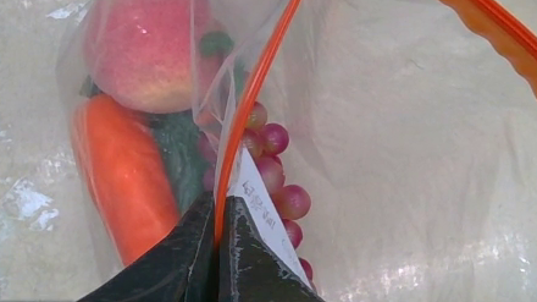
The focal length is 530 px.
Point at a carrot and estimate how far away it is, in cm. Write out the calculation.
Pixel: (111, 138)
Opposite edges: (89, 190), (160, 156)
Apparent size = √((160 - 89)² + (190 - 156)²) = 79 px
Physical size ≈ 4.2 cm
Distance = focal length × physical size / apparent size = 530 × 4.2 / 79 = 28.2 cm
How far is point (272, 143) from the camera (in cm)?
30.1
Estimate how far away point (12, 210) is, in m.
0.326
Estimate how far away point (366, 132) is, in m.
0.344
